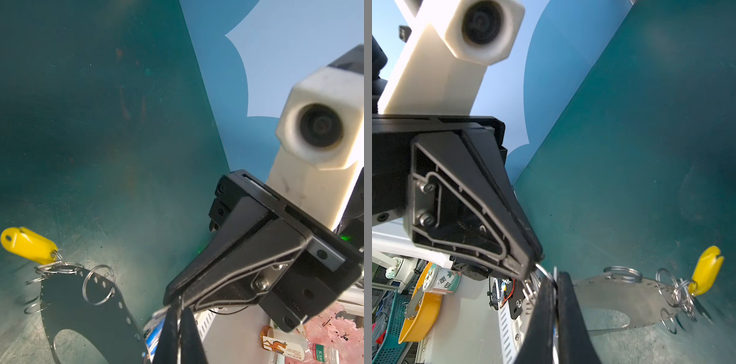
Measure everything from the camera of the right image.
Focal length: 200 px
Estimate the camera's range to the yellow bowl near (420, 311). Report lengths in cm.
The distance between the lens and the yellow bowl near (420, 311) is 66.9 centimeters.
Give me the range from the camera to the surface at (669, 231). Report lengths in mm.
From the lens, the surface at (669, 231) is about 271 millimeters away.
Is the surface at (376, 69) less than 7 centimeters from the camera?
no
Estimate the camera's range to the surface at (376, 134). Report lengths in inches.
The camera is separated from the surface at (376, 134) by 3.5 inches.
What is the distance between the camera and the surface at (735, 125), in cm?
Relative to the camera, the surface at (735, 125) sits at a depth of 25.8 centimeters.
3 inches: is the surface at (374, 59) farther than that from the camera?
yes
